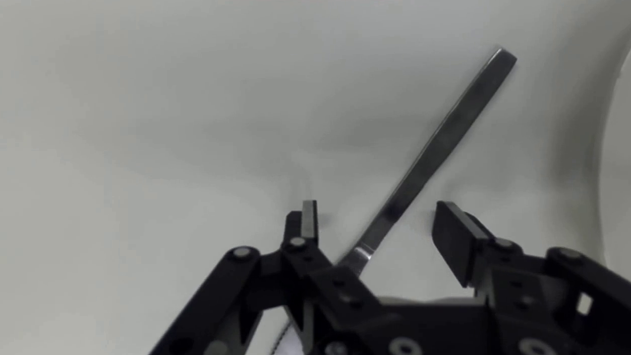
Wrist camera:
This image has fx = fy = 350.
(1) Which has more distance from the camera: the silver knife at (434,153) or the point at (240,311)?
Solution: The silver knife at (434,153).
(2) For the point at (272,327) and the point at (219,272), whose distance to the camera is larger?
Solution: The point at (272,327).
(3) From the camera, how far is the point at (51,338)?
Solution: 17.7 centimeters.
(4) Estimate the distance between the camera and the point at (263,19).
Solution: 16.4 centimeters.
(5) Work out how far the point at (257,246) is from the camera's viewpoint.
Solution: 17.1 centimeters.
